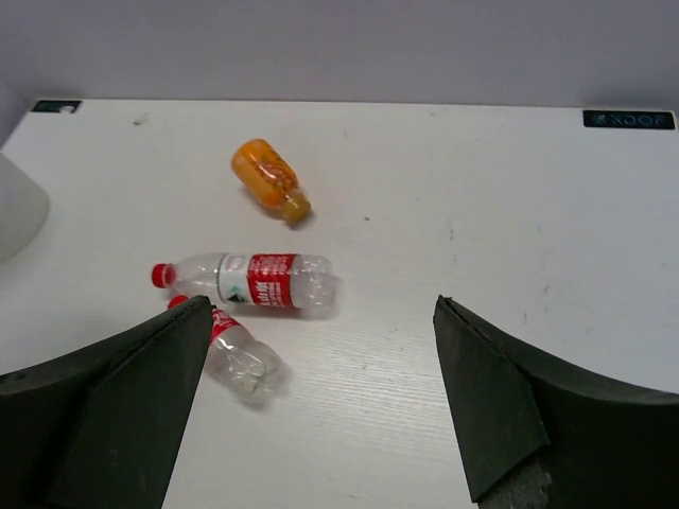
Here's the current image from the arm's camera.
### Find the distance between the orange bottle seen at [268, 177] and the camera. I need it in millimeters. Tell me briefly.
Along the camera's viewing axis, the orange bottle seen at [268, 177] is 541 mm out.

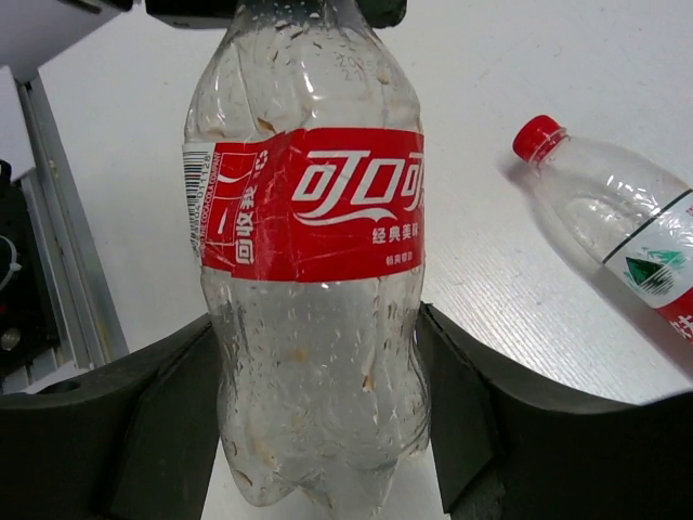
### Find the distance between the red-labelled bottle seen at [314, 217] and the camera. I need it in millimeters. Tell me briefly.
Along the camera's viewing axis, the red-labelled bottle seen at [314, 217] is 96 mm out.

